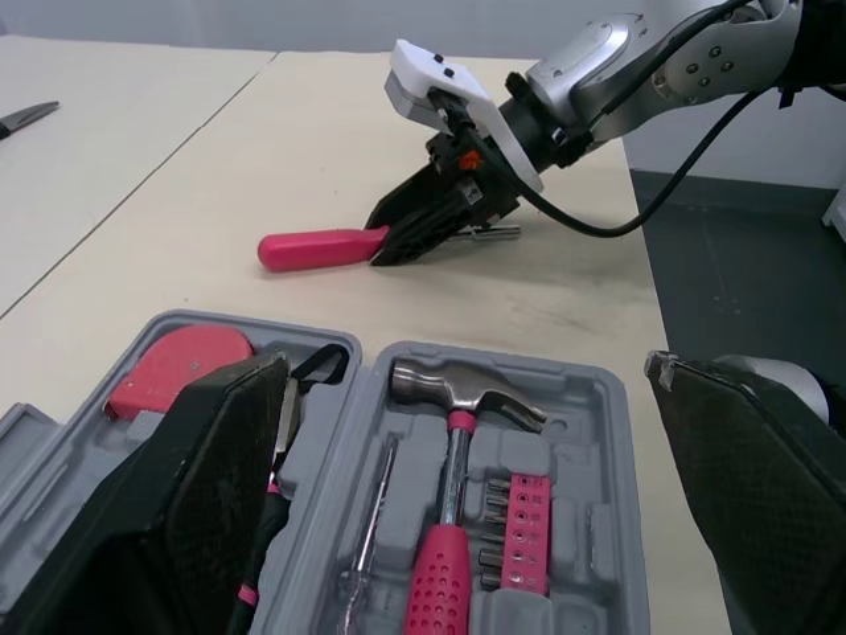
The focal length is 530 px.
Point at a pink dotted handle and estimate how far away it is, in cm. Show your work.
Location: (442, 588)
Edge pixels: (412, 578), (470, 584)
Size in the image = √((470 - 412)² + (584 - 578)²) = 58 px
Physical size ≈ 2.1 cm
Depth = focal length × physical size / size in the image = 530 × 2.1 / 58 = 19.2 cm
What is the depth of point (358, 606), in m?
0.188
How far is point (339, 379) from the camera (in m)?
0.264
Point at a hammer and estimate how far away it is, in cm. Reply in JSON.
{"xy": [465, 389], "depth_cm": 24.5}
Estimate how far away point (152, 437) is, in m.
0.065
